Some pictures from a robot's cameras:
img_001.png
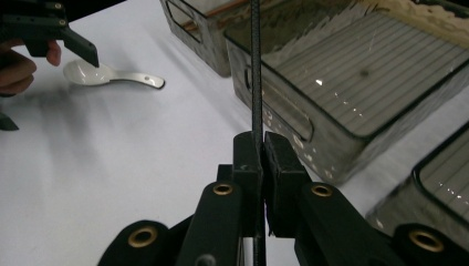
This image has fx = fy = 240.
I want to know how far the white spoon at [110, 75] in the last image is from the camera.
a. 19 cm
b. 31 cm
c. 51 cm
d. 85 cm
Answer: b
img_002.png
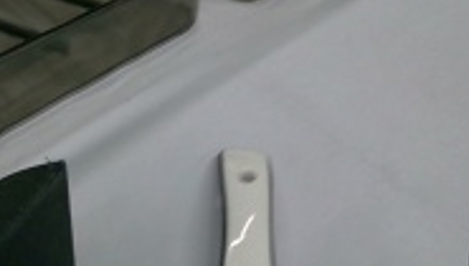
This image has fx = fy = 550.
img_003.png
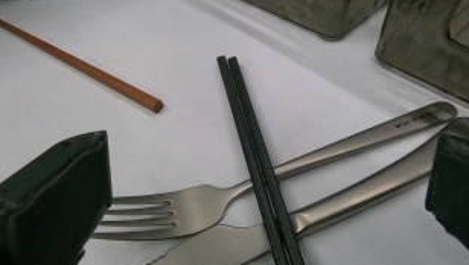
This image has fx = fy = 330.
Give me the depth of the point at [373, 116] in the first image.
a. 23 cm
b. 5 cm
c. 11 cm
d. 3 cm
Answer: a
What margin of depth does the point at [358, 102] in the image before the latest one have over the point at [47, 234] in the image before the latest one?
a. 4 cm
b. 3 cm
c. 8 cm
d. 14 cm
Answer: d
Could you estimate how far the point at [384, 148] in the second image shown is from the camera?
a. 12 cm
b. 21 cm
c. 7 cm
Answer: b
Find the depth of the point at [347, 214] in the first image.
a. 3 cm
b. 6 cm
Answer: b
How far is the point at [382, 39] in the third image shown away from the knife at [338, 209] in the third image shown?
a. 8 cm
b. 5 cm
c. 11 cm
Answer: c
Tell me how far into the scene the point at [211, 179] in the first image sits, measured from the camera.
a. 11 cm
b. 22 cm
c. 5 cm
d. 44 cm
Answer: b
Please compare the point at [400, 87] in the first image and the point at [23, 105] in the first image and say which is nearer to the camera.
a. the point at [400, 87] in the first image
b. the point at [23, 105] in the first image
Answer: a
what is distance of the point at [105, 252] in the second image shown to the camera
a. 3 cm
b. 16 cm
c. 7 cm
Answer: b
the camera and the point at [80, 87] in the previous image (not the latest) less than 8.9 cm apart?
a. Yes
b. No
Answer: b
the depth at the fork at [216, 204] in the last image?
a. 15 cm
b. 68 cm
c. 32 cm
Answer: a
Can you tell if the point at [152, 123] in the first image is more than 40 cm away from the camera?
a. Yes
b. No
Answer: b
